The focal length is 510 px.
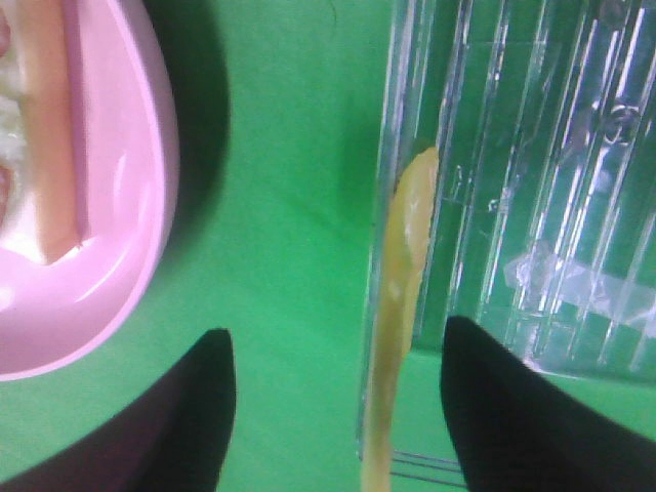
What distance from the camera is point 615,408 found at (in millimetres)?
191

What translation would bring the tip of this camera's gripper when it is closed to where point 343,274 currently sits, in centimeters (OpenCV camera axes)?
(0.6, -1.4, 6.8)

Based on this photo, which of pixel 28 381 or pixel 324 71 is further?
pixel 28 381

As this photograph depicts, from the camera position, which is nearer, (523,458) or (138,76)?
(523,458)

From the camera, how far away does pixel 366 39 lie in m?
0.15

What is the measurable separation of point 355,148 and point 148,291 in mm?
105

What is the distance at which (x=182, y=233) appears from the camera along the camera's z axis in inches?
7.62

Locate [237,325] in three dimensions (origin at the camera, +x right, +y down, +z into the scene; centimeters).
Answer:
(-3.7, 4.0, 20.7)

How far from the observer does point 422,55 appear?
152mm

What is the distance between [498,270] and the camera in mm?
176

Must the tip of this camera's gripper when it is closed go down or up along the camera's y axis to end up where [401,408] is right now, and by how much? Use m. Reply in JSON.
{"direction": "down", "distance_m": 0.043}

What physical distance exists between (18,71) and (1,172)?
3.2 cm

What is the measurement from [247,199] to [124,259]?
2.03 inches

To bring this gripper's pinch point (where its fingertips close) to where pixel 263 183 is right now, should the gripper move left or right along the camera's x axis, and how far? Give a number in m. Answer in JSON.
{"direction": "left", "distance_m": 0.023}

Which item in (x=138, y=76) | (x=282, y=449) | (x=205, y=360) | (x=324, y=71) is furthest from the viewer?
(x=282, y=449)

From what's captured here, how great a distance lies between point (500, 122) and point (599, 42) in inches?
1.27

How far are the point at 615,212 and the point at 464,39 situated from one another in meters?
0.07

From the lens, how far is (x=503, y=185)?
0.536 ft

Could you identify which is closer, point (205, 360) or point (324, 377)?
point (205, 360)

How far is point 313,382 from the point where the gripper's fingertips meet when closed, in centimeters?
9.8

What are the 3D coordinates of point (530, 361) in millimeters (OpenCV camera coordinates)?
(74, 49, 189)

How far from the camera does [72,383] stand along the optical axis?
0.24 meters

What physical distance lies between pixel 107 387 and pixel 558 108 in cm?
21.7

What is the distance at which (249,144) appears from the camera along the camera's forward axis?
0.17 m

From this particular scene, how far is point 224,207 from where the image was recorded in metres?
0.19

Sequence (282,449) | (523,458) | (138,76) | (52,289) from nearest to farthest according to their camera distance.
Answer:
(523,458) → (138,76) → (52,289) → (282,449)

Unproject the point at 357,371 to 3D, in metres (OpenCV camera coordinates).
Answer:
(0.012, 0.058, 0.206)
